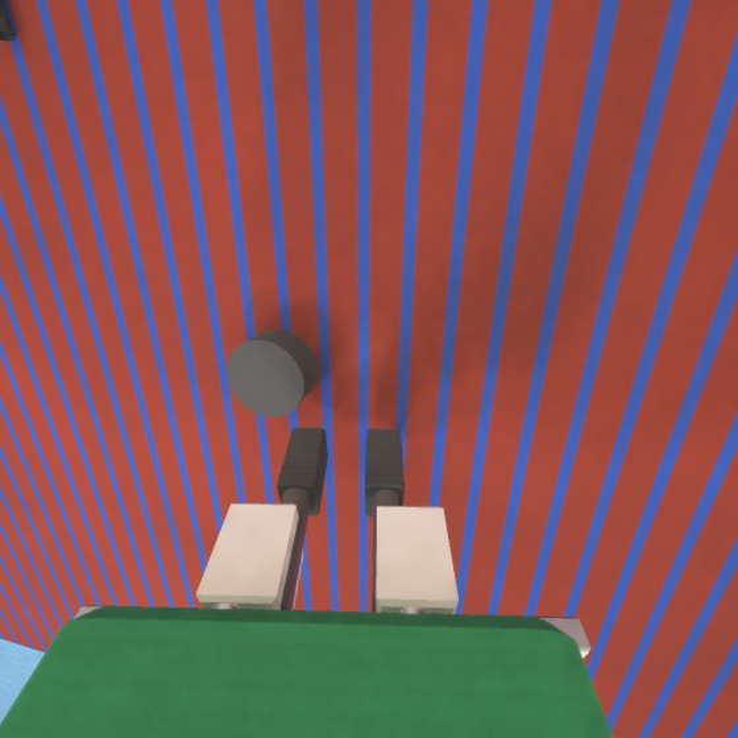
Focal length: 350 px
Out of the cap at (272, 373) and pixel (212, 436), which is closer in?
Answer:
the cap at (272, 373)
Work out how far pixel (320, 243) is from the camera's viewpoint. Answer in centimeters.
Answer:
approx. 11.4 centimeters
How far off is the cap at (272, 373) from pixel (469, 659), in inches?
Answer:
approx. 3.6 inches
